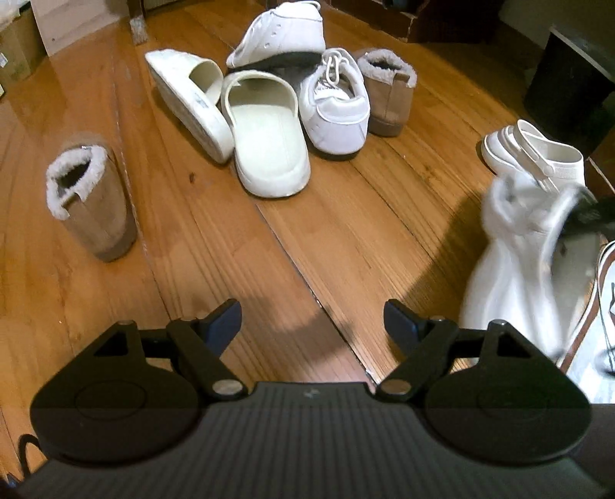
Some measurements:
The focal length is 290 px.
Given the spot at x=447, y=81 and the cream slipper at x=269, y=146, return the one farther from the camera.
spot at x=447, y=81
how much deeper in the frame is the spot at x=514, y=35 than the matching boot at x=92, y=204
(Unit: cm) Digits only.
41.4
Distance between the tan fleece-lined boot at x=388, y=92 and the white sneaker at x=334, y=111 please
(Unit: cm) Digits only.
10.6
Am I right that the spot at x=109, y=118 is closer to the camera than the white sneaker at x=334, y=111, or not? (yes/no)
no
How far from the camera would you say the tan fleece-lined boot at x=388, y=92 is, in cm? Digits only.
34.3
